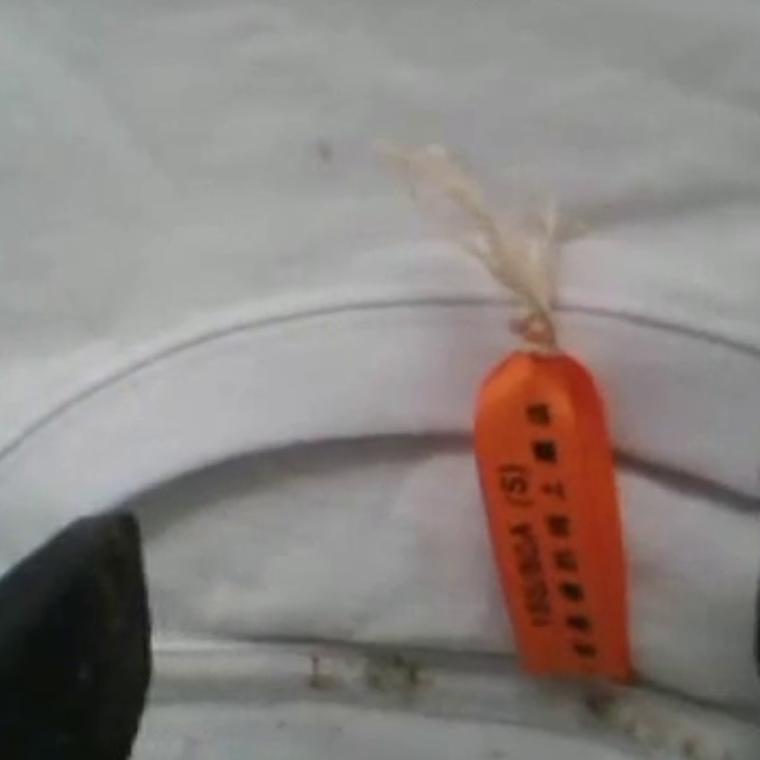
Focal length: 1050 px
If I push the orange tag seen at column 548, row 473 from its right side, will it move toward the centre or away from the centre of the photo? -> toward the centre
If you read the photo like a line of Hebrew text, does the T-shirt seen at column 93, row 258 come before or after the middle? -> after
